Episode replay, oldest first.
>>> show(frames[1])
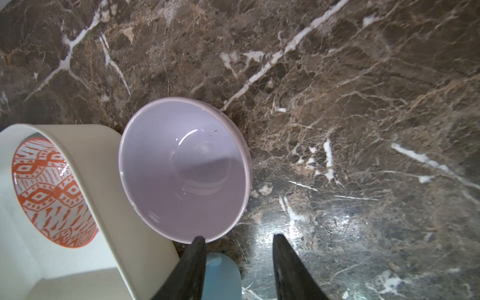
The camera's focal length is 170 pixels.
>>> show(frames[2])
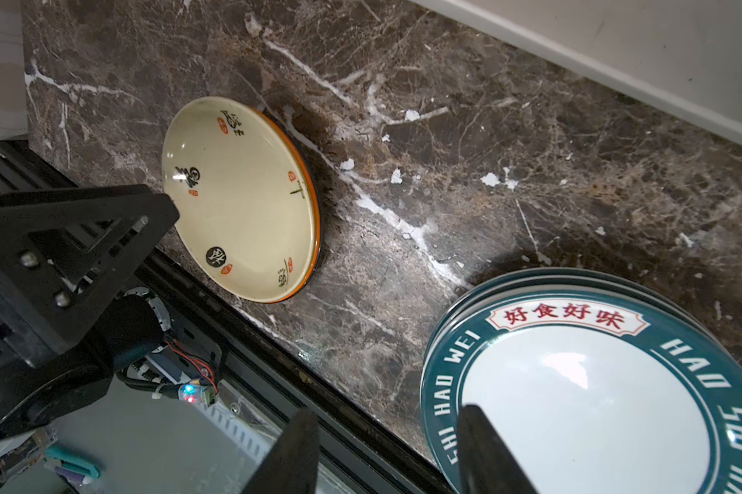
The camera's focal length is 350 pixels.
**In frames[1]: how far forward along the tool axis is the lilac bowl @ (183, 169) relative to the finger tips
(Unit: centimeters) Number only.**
9.3

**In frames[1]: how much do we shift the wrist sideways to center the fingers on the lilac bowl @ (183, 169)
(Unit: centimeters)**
left: 6.0

